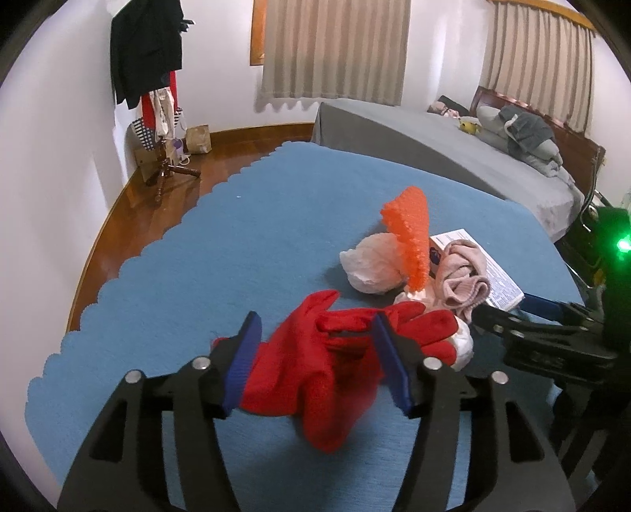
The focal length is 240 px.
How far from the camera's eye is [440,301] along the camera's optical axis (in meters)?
0.146

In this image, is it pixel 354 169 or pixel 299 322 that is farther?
pixel 354 169

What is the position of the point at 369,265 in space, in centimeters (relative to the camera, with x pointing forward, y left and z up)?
(17.7, -3.8, -0.5)

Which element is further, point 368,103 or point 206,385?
point 368,103

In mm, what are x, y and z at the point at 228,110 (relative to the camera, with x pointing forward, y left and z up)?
(1844, 829, 1376)

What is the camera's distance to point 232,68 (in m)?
1.558

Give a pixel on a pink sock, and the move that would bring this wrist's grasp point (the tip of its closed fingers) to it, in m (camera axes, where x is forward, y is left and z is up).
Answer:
(463, 282), offset (0.015, -0.101, 0.018)

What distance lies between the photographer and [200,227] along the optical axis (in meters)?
0.259

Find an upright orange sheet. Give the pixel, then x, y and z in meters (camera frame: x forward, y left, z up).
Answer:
[410, 236], at (0.146, -0.059, 0.014)

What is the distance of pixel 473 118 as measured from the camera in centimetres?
169.6

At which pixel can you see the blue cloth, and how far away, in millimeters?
(236,244), 237 millimeters

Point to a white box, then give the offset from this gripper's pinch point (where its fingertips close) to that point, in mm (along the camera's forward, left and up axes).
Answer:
(497, 279), offset (45, -162, 15)

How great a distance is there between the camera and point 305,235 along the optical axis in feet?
0.831

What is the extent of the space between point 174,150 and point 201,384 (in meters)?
2.099

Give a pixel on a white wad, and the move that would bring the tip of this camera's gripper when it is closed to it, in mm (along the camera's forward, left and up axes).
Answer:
(370, 264), offset (46, -39, 31)

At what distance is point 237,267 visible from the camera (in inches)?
8.39

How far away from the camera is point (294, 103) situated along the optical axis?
2014mm

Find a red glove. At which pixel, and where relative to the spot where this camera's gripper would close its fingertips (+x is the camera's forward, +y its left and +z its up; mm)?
(335, 362), offset (2, -11, -26)

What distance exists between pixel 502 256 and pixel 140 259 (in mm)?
437

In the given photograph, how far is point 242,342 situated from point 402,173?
0.407 m

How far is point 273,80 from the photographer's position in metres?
1.735

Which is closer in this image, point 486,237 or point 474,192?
point 486,237

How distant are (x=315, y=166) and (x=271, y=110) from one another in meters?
2.083
